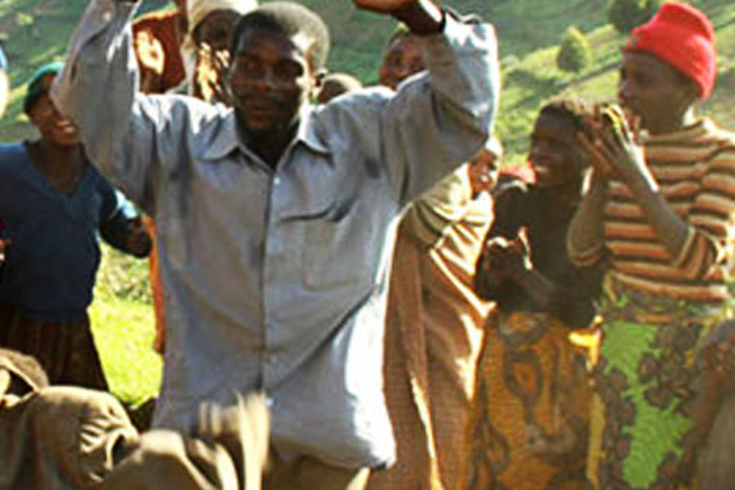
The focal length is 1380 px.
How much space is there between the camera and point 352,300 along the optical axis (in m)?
3.24

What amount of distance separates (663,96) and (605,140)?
1.10 feet

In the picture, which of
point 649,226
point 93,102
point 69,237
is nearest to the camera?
point 93,102

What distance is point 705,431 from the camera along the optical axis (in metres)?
3.99

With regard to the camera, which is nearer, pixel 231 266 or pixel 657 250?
pixel 231 266

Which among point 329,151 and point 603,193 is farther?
point 603,193

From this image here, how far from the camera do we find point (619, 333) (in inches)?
162

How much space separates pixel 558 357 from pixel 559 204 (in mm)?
502

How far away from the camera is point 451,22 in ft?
10.0

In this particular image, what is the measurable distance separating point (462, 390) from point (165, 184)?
1.80 metres

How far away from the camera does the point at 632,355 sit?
4.08 m

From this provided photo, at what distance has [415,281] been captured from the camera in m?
4.67

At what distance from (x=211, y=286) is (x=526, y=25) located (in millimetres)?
47665

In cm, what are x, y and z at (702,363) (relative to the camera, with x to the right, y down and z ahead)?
(97, 34, 396)

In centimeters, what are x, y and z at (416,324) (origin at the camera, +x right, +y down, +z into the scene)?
(17, 27, 466)

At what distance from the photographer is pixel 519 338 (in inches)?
175

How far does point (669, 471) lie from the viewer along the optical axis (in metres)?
4.04

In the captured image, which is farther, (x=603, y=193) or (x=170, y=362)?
(x=603, y=193)

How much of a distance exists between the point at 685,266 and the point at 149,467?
2.13 meters

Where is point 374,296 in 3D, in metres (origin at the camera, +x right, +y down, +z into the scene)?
(0.02, 0.12, 3.32)

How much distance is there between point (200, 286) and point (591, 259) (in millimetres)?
1417

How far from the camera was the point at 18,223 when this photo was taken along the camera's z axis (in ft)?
15.8

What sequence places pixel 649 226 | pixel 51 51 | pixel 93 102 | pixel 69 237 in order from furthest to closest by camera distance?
pixel 51 51 → pixel 69 237 → pixel 649 226 → pixel 93 102
